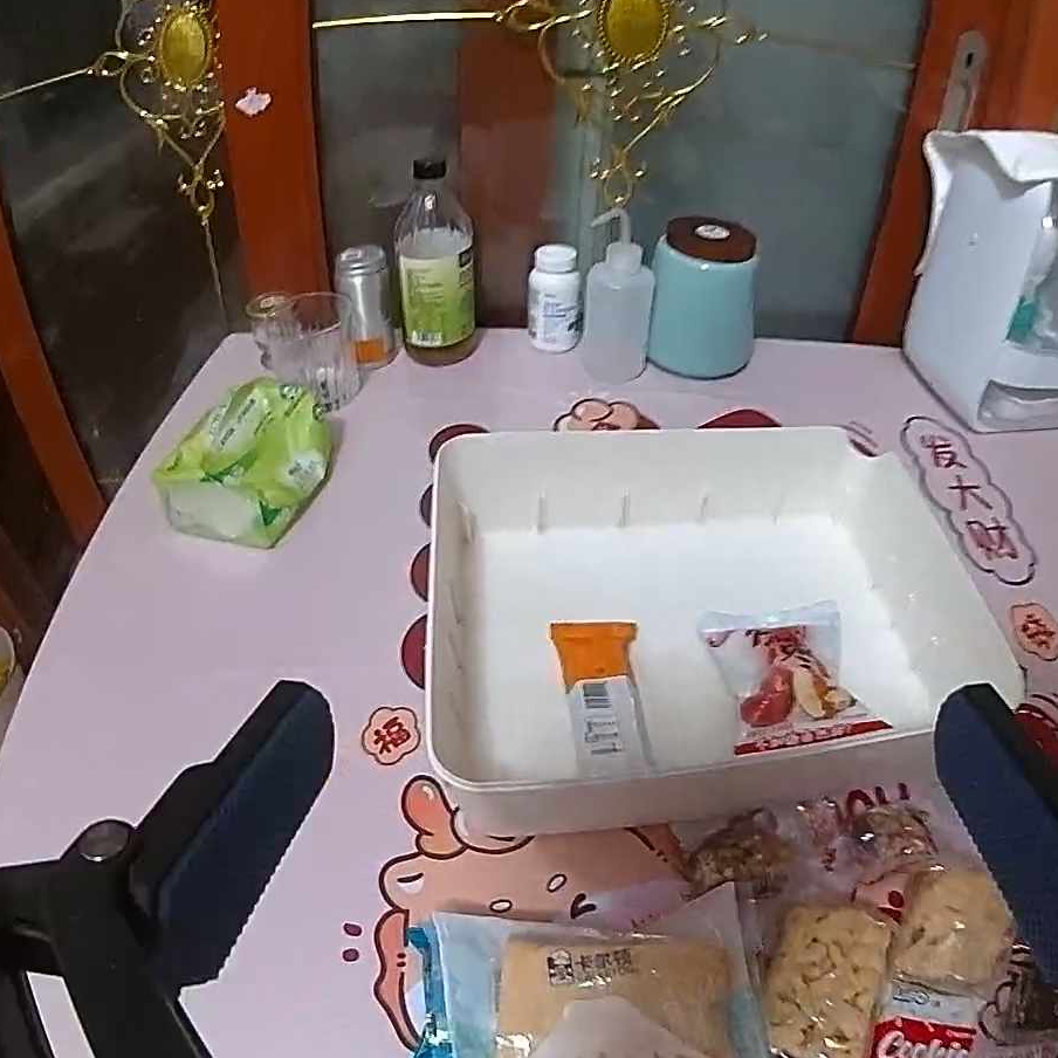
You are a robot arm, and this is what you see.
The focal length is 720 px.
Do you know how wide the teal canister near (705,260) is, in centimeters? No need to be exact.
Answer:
9 centimeters.
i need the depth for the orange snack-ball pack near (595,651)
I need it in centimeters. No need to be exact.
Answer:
43 centimeters.
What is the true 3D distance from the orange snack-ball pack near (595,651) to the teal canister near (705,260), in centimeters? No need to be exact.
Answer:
36 centimeters.
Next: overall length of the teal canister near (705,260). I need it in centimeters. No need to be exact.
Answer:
15 centimeters.
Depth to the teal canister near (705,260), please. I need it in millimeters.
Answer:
613 millimeters.
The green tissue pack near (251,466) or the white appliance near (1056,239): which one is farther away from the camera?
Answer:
The white appliance.
